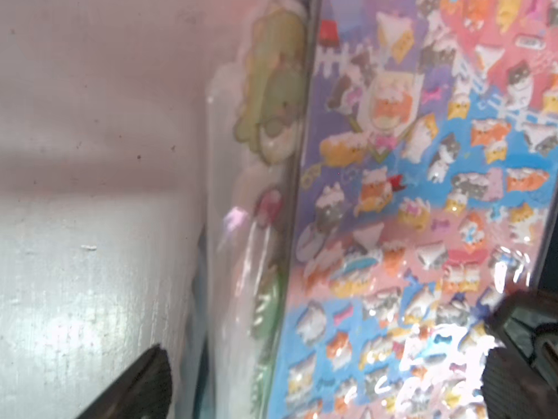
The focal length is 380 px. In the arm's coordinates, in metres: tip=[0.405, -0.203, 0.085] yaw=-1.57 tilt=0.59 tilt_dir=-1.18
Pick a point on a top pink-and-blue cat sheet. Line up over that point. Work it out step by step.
Top pink-and-blue cat sheet: pixel (436, 154)
Where the gripper would land: (290, 329)
Error right in the picture ~ 0.047 m
Error up in the picture ~ 0.044 m
Picture right, in the arm's axes = (cos(yaw), sin(yaw)) = (cos(-1.57), sin(-1.57)) = (0.001, -1.000)
Picture up, in the arm's axes = (-sin(yaw), cos(yaw)) = (1.000, 0.001)
Move = error right * picture right + error up * picture up = 0.047 * (0.001, -1.000) + 0.044 * (1.000, 0.001) = (0.044, -0.047) m
New position = tip + move = (0.405, -0.203) + (0.044, -0.047) = (0.449, -0.250) m
Distance to move = sqrt(0.044**2 + (-0.047)**2) = 0.064 m
Lined up to begin with (within 0.02 m)? 0.064 >= 0.02, so no
